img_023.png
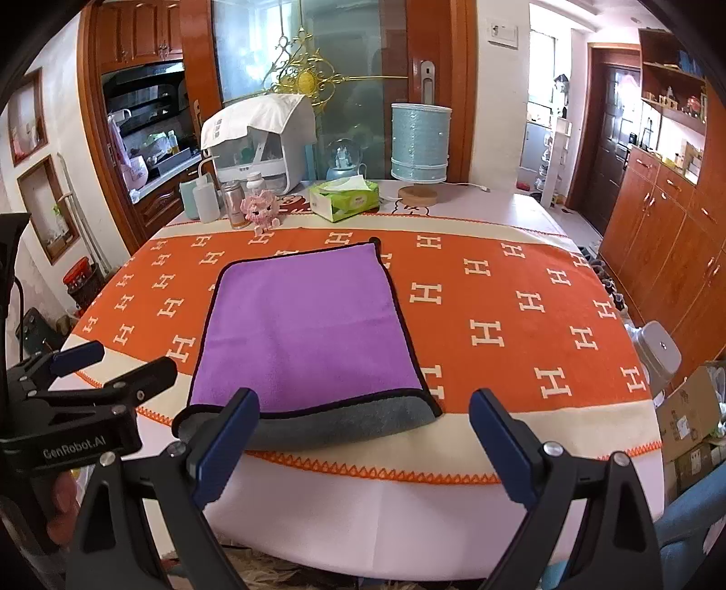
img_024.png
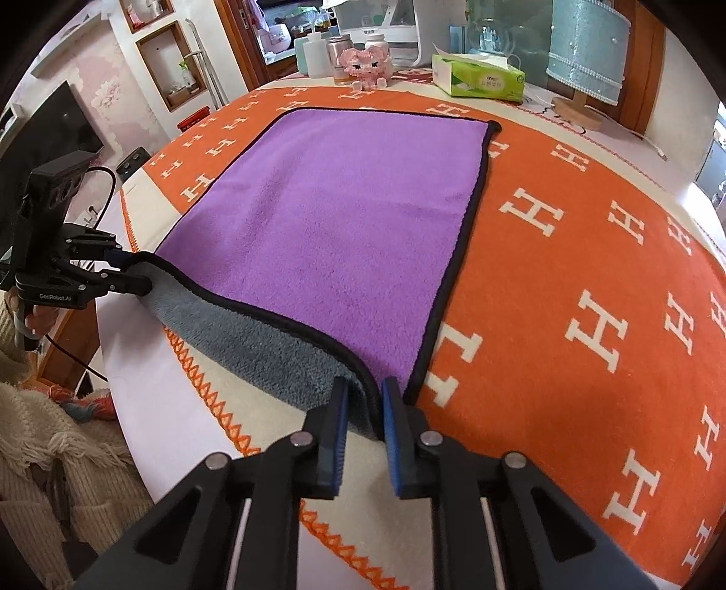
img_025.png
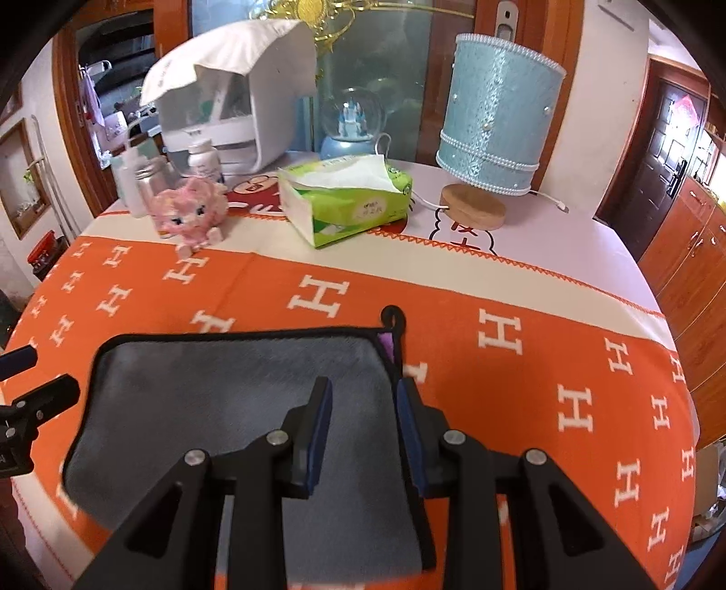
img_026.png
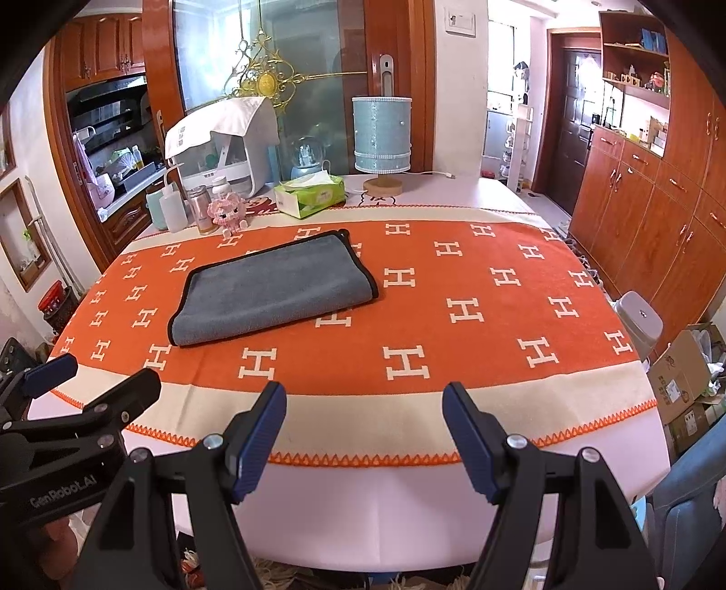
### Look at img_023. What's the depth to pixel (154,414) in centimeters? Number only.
27.2

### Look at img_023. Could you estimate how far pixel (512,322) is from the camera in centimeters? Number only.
35.9

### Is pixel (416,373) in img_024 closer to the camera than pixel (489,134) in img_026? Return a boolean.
True

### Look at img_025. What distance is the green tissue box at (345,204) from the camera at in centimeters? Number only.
26.6

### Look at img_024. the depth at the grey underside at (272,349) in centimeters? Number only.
14.3

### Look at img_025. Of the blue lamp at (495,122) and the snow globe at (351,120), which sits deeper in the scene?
snow globe

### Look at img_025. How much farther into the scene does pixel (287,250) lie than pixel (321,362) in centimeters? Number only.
9.3

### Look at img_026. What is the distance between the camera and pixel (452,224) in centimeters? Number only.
52.2

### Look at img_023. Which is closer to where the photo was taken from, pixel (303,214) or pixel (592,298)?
pixel (592,298)

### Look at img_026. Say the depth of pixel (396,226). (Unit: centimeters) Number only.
52.1

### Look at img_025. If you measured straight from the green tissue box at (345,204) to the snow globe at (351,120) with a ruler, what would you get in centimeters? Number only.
18.5

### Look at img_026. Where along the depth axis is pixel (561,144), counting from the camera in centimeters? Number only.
204.8

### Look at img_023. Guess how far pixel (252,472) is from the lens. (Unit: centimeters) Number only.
23.6

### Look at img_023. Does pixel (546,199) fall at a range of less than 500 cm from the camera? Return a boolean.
True

